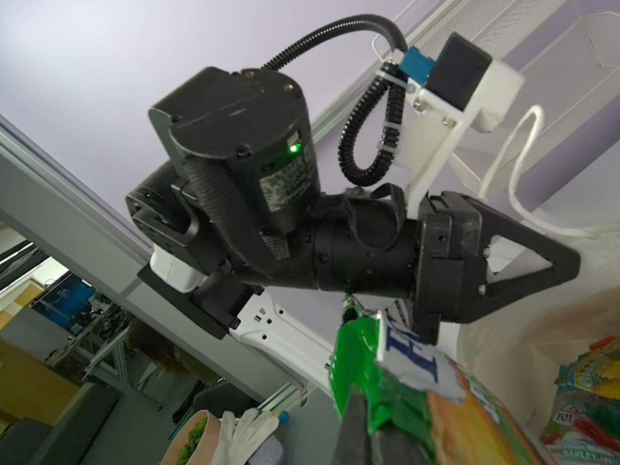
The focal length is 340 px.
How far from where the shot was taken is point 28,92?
2.003 feet

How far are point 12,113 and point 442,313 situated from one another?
0.739 m

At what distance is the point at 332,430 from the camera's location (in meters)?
0.649

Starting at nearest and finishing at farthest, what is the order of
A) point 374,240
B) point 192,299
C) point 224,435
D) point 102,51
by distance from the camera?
1. point 374,240
2. point 192,299
3. point 102,51
4. point 224,435

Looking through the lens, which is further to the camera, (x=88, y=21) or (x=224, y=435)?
(x=224, y=435)

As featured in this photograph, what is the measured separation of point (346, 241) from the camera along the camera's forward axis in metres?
0.185

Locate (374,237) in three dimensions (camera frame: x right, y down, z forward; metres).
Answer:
(0.037, 0.002, 0.182)

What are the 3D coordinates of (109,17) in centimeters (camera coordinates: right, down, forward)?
(-29.8, -30.9, 56.0)

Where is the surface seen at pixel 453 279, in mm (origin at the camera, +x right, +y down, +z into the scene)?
(72, 22, 160)

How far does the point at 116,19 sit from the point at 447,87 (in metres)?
0.588

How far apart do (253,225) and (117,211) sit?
0.624 metres

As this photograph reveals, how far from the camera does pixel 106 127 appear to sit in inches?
24.69

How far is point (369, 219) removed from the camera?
0.185m

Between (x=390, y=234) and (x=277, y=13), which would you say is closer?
(x=390, y=234)

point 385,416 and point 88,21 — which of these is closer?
point 385,416

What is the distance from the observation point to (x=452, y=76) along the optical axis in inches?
6.18

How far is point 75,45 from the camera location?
1.897 ft

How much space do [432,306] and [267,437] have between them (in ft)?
2.178

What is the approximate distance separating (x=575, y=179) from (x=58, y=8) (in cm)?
91.5

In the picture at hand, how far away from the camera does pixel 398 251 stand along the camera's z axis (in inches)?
7.07

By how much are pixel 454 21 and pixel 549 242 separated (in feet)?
1.600

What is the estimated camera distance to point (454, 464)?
0.070 m

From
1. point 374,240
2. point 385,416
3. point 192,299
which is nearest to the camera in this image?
point 385,416
